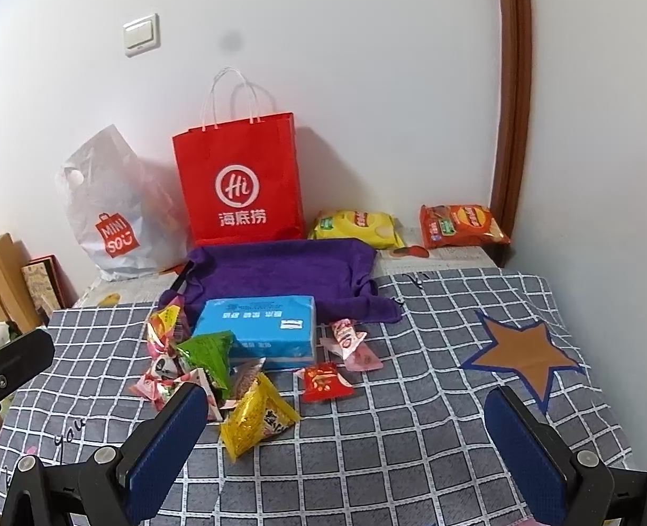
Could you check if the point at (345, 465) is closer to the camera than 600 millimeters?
yes
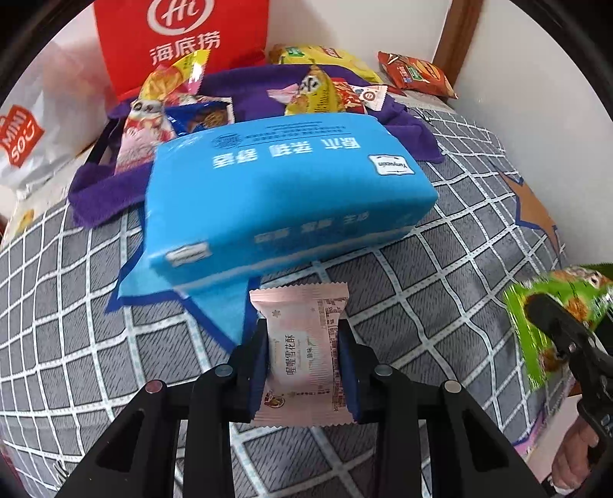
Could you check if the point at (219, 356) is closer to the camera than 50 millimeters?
no
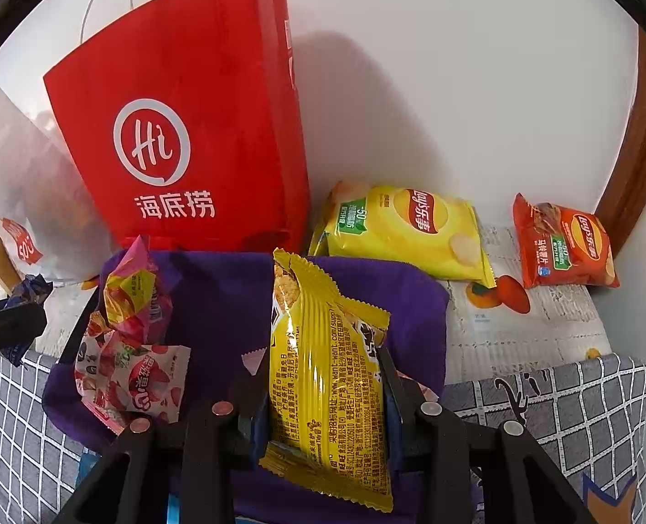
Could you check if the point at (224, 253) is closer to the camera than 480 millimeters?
yes
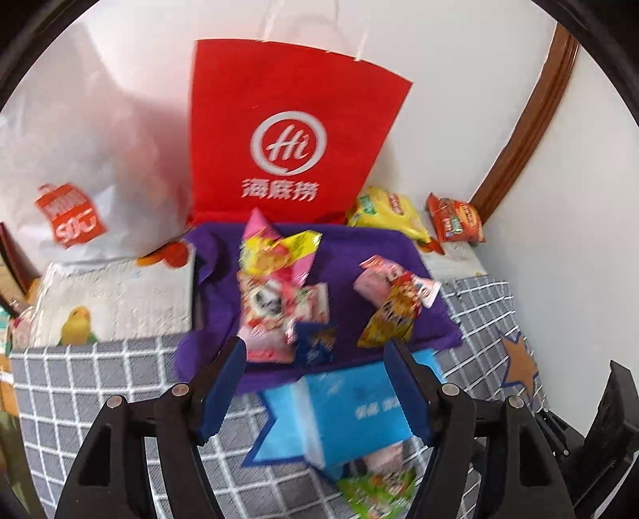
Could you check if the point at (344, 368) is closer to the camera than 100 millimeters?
no
